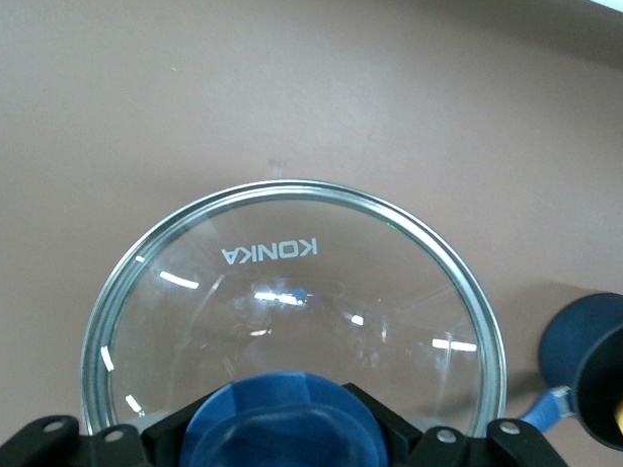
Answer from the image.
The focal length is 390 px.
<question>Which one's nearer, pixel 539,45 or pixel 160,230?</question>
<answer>Pixel 160,230 is in front.</answer>
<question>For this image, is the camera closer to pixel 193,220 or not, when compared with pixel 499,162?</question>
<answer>Yep.</answer>
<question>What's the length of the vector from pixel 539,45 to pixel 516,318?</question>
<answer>Somewhere around 32.4 cm.</answer>
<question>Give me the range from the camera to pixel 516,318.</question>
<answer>I'd say 49.3 cm.</answer>
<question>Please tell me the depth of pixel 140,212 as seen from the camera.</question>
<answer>It's about 46.8 cm away.</answer>
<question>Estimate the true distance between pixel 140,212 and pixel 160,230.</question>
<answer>The distance is about 34.1 cm.</answer>
